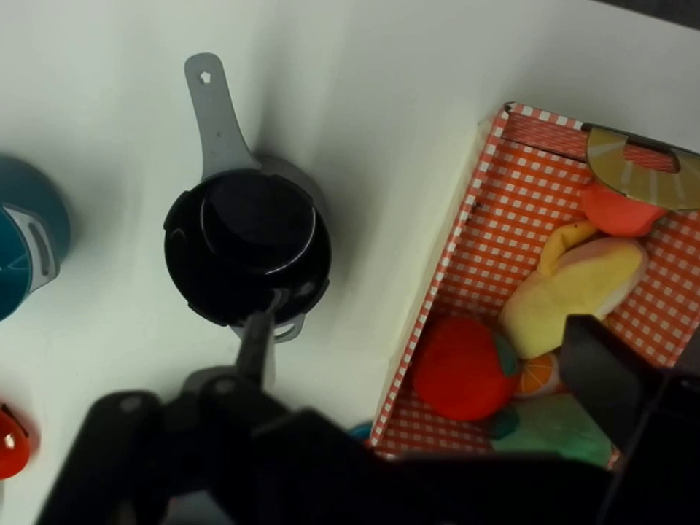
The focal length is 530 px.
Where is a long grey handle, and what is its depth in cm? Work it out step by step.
Pixel: (227, 155)
Edges: (208, 53), (230, 169)
Apparent size = √((230 - 208)² + (169 - 53)²) = 118 px
Actual size ≈ 7.1 cm
Depth = focal length · actual size / apparent size = 530 · 7.1 / 118 = 31.9 cm
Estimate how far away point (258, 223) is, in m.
0.437
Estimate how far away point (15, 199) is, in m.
0.368
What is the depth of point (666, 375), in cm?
12.1
